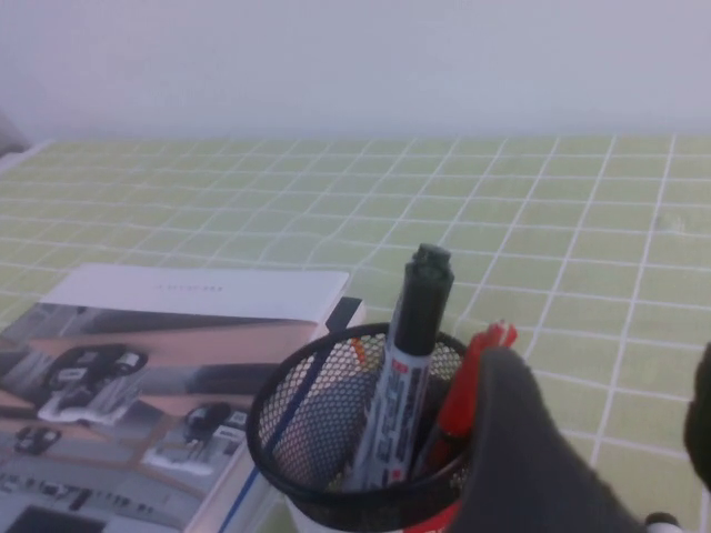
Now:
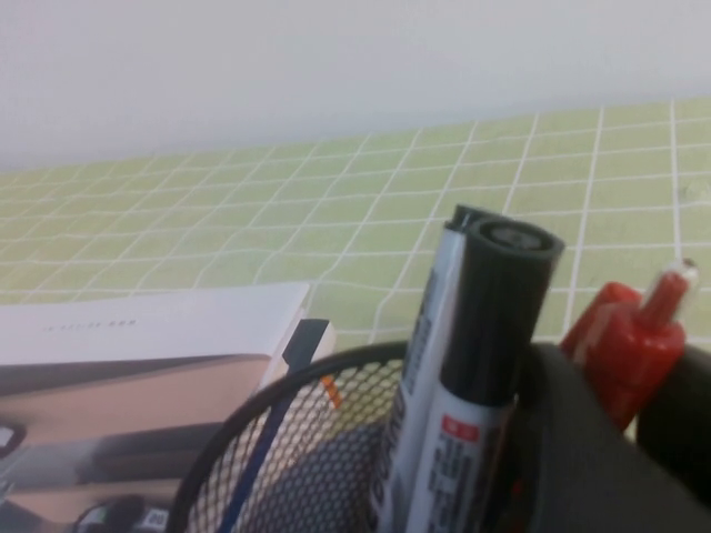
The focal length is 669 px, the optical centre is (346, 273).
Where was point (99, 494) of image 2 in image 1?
[200, 400]
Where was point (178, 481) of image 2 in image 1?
[252, 396]
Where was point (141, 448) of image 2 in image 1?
[227, 374]
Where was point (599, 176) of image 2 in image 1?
[597, 199]
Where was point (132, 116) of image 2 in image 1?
[214, 103]
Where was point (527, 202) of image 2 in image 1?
[533, 216]
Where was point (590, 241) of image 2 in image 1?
[576, 255]
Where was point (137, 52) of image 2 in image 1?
[223, 50]
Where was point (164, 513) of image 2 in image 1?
[244, 414]
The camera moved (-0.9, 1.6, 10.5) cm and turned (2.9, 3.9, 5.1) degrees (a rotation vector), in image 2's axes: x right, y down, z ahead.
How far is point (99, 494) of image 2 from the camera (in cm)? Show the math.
Same point in image 1: (200, 400)
Lens distortion: small
Corrected for the turn = (200, 400) rotated by (-2.9, -3.9, -5.1) degrees = (163, 453)
Disparity in x = 163 - 99 = 64 px
Pixels from centre = 163 - 346 = -183 px
Depth = (focal length * move right - pixels from centre * move ahead) / disparity = (669 * (-0.9) - (-183) * 10.5) / 64 = (-602.1 - (-1921.5)) / 64 = 1319.4 / 64 = 20.6 cm
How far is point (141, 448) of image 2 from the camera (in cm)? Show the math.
Same point in image 1: (227, 374)
Lens distortion: small
Corrected for the turn = (227, 374) rotated by (-2.9, -3.9, -5.1) degrees = (189, 423)
Disparity in x = 189 - 141 = 48 px
Pixels from centre = 189 - 346 = -157 px
Depth = (focal length * move right - pixels from centre * move ahead) / disparity = (669 * (-0.9) - (-157) * 10.5) / 48 = (-602.1 - (-1648.5)) / 48 = 1046.4 / 48 = 21.8 cm
